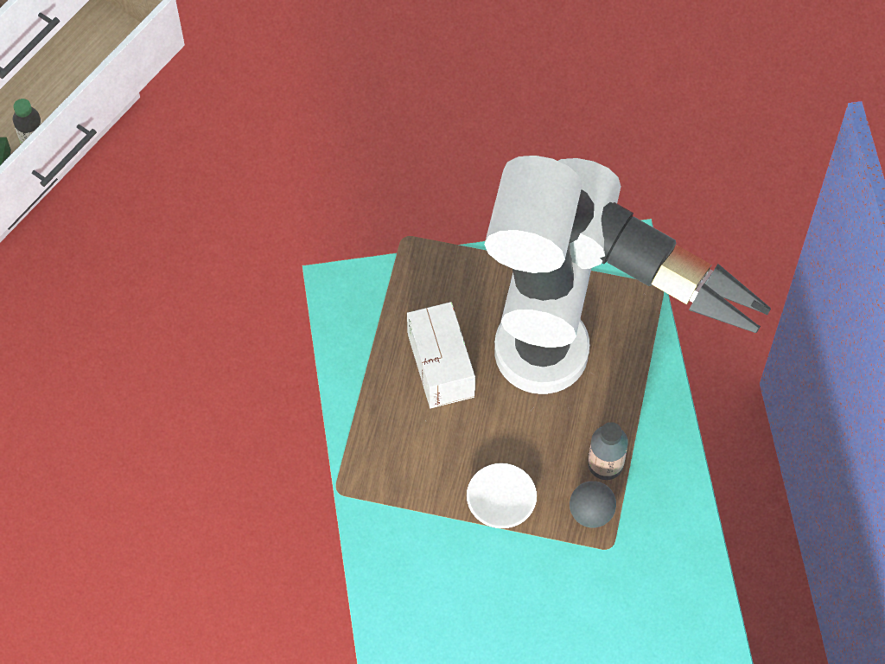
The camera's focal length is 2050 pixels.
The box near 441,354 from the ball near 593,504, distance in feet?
Roughly 1.0 feet.
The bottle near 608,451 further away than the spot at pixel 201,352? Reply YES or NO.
NO
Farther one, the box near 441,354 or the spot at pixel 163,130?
The spot at pixel 163,130, by depth.
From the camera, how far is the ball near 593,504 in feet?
9.5 feet or so.
